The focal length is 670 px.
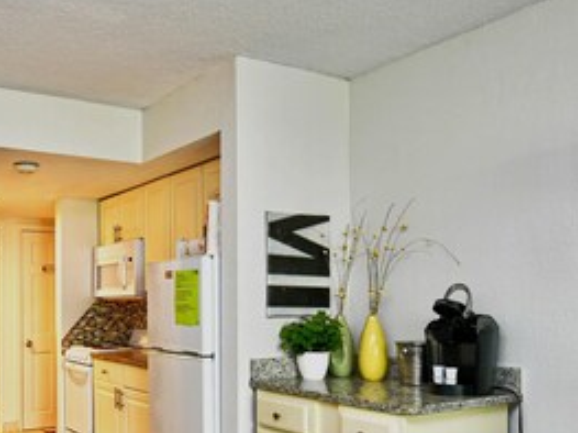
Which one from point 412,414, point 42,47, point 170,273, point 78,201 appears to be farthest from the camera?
point 78,201

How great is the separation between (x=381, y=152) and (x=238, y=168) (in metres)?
0.78

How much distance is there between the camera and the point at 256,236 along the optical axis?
3298 millimetres

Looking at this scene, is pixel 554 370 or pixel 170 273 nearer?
pixel 554 370

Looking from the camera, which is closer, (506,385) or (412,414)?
(412,414)

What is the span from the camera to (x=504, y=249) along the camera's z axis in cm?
309

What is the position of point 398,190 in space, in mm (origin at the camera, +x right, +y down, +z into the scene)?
(503, -119, 3540)

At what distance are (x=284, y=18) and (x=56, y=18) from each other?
96 cm

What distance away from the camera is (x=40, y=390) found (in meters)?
6.01

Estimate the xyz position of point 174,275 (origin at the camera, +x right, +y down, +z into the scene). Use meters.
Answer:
(-0.61, 0.32, 3.52)

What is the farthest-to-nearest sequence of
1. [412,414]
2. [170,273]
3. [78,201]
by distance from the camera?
[78,201]
[170,273]
[412,414]

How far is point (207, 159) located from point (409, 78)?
3.95ft

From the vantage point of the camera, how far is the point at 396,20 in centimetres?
312

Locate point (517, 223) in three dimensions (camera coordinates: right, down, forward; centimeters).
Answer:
(89, 4, 305)

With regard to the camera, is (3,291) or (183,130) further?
(3,291)

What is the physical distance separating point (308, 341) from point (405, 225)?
75 centimetres

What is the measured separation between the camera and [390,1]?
291 centimetres

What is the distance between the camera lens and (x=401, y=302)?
3.48m

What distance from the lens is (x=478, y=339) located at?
2.88m

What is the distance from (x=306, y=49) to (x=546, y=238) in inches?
52.2

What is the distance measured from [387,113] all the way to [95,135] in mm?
1625

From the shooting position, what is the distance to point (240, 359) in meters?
3.18

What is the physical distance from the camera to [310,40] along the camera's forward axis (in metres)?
3.24
